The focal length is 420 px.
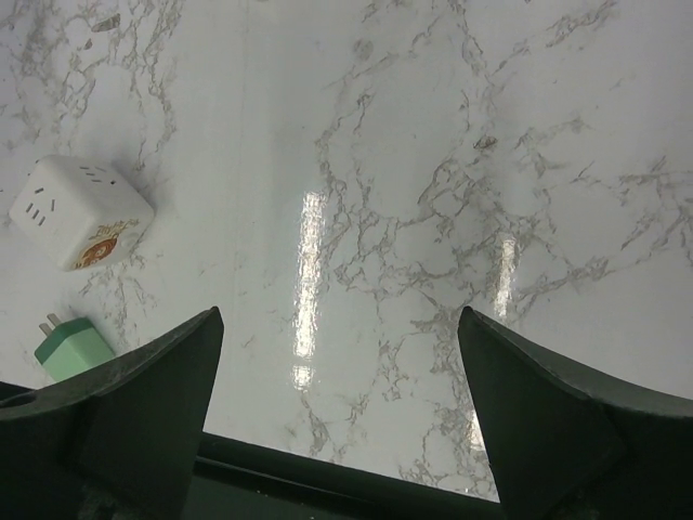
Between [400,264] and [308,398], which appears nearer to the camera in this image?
[400,264]

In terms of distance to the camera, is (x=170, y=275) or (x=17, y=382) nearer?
(x=170, y=275)

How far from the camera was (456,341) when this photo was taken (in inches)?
10.62

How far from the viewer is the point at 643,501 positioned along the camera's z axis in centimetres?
6.1

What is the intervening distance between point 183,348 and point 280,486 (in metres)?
0.25

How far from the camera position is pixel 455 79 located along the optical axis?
25.1 centimetres

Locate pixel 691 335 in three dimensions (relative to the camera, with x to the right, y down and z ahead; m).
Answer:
(0.196, 0.042, 0.236)

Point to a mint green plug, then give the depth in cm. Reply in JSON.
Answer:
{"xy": [70, 349], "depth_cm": 31.7}

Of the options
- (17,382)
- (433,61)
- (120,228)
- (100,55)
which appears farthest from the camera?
(17,382)

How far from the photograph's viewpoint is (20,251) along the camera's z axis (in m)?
0.35

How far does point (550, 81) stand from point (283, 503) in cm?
33.6

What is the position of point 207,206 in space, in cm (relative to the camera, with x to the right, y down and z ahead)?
(-9.8, -3.9, 30.2)

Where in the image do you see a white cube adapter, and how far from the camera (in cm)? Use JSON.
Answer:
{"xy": [76, 211], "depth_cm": 26.2}

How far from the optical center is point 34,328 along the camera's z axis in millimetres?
358

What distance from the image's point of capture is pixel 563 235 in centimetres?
24.7

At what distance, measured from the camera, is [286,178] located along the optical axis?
0.28m

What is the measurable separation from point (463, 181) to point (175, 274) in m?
0.21

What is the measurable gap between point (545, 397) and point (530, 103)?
207 mm

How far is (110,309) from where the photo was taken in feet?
1.10
